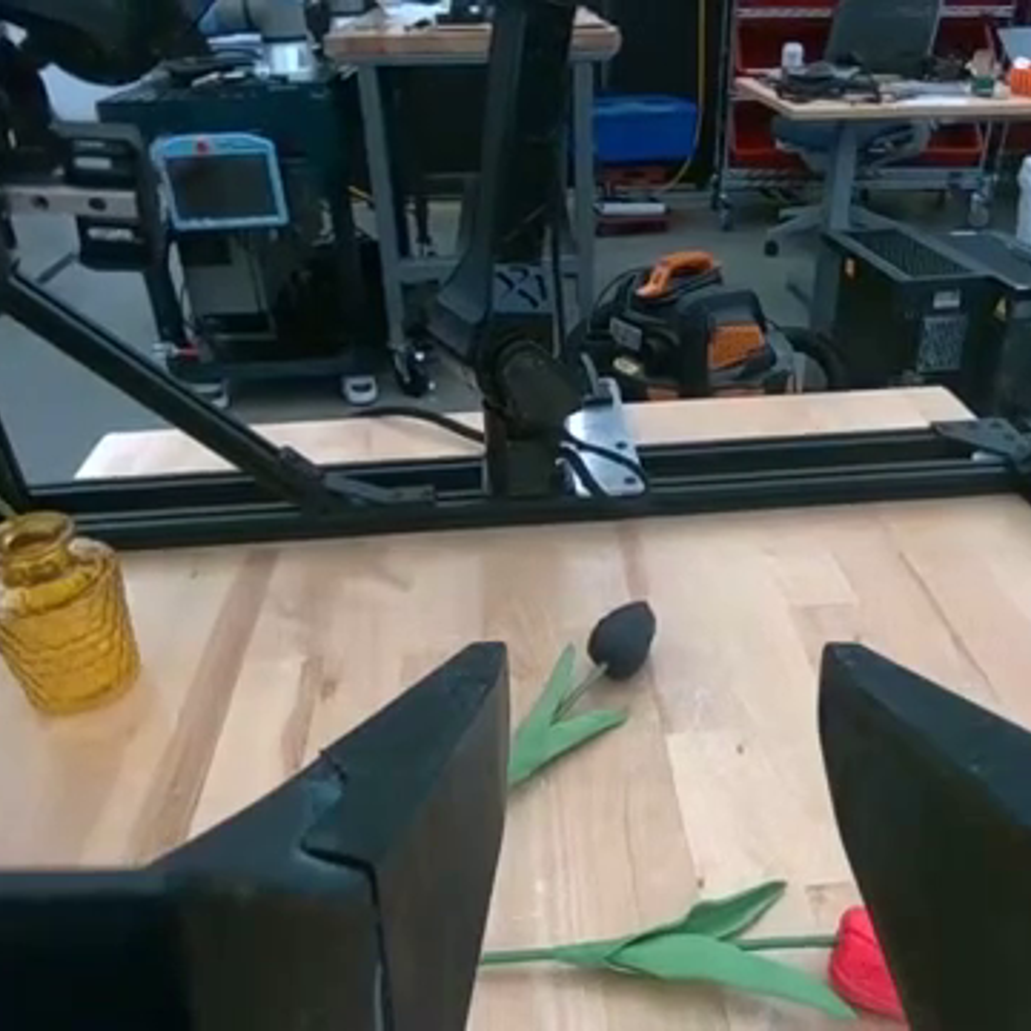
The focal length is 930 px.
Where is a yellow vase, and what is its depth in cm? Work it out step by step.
Location: (50, 605)
Opposite edges: (13, 520), (102, 699)
Size in pixels = √((102 − 13)² + (699 − 520)²) = 200 px
Real size ≈ 10.8 cm
Depth = focal length × real size ÷ size in pixels = 930 × 10.8 ÷ 200 = 50.2 cm
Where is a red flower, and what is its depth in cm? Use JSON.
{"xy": [857, 963], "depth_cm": 35.3}
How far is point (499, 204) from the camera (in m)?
0.56
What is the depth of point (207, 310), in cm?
270.8
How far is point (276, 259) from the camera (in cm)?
266.5
